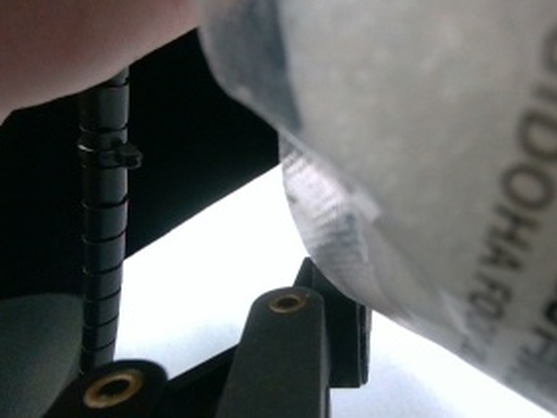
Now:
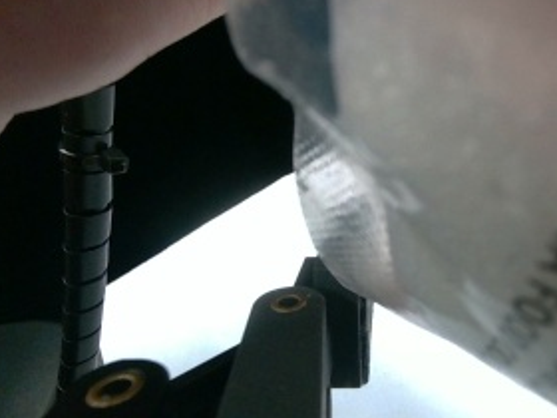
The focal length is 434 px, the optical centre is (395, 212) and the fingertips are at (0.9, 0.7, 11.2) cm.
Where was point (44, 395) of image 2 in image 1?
[64, 367]
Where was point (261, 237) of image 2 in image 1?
[262, 223]
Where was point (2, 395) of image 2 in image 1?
[22, 364]
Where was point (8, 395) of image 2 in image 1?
[28, 364]
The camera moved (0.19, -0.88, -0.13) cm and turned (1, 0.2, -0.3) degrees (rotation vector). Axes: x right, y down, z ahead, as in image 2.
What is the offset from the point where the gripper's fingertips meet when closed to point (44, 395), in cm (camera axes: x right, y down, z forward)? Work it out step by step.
In image 1: (64, 367)
Lens distortion: small
Corrected for the turn = (64, 367) rotated by (-1, -0.2, 0.3) degrees = (59, 374)
Disparity in y = 374 − 395 = -21 px
Pixels from centre = 374 − 212 = 162 px
Depth = (focal length × move down − pixels from centre × move ahead) / disparity = (434 × (-0.88) − 162 × (-0.13)) / (-21) = (-381.92 − (-21.06)) / (-21) = -360.86 / (-21) = 17.2 cm
Right of the camera = (x − centre x) × depth / focal length = (44 − 395) × 17.2 / 434 = -13.9 cm
Down from the camera = (y − centre y) × depth / focal length = (395 − 212) × 17.2 / 434 = 7.3 cm
Offset = (right, down, depth) − fingertips = (-13.9, 7.3, 17.2) − (0.9, 0.7, 11.2) = (-14.8, 6.6, 6.0) cm
Between the fingers? no
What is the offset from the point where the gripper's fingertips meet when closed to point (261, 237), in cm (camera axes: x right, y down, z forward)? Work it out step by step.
In image 1: (262, 223)
Lens distortion: small
Corrected for the turn = (262, 223) rotated by (-1, -0.2, 0.3) degrees = (260, 230)
Disparity in y = 230 − 237 = -7 px, too small to triangulate
Estimated depth ≈ 33.4 cm
Right of the camera = (x − centre x) × depth / focal length = (261 − 395) × 33.4 / 434 = -10.3 cm
Down from the camera = (y − centre y) × depth / focal length = (237 − 212) × 33.4 / 434 = 1.9 cm
Offset = (right, down, depth) − fingertips = (-10.3, 1.9, 33.4) − (0.9, 0.7, 11.2) = (-11.2, 1.2, 22.2) cm
Between the fingers? no
